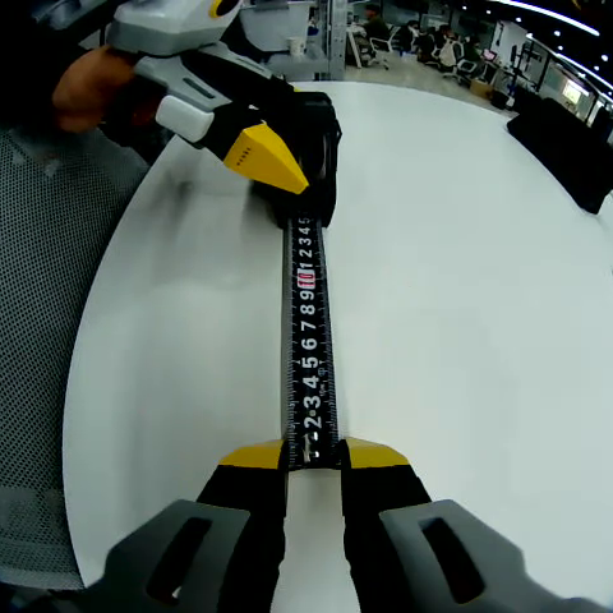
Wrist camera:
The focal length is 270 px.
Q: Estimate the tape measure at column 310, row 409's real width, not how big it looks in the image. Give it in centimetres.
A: 2.4
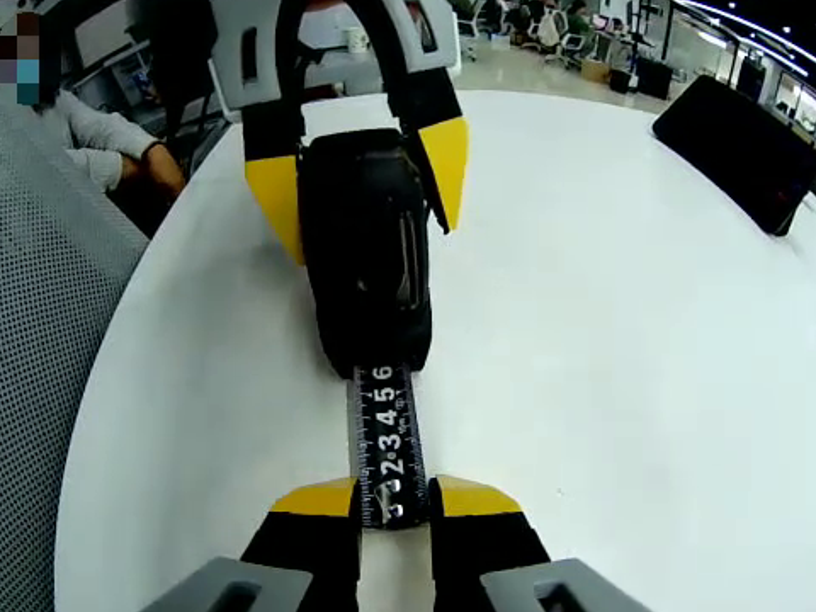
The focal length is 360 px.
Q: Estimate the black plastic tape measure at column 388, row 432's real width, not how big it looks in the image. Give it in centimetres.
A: 2.2
